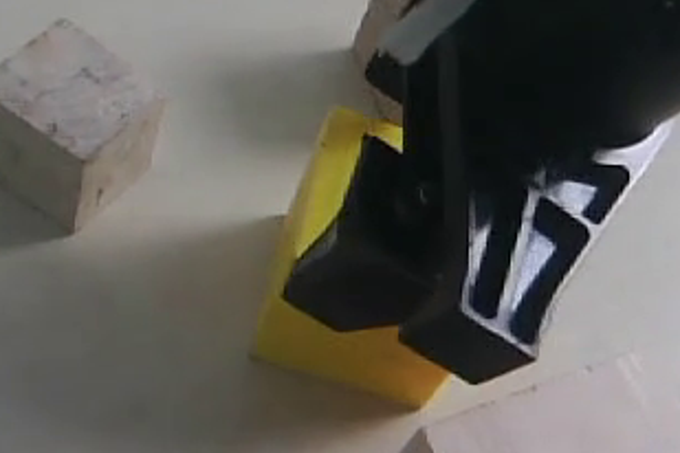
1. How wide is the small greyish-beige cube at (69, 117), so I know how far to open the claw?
around 5.5 cm
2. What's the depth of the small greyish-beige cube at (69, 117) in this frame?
around 31.7 cm
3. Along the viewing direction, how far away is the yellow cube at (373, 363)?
around 33.4 cm
